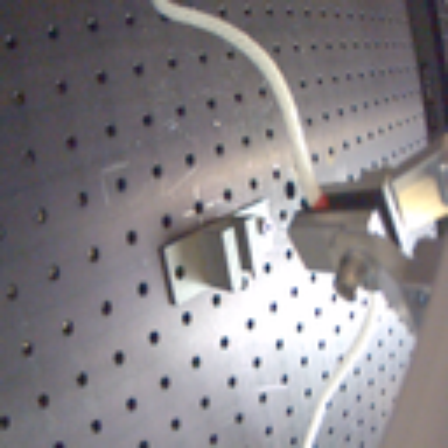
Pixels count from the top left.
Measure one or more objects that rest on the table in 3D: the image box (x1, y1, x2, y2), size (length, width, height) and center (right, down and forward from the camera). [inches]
1. metal bracket: [161, 200, 273, 304], [3.4, 1.5, 1.1], [0.2, 0.6, 9.3] in

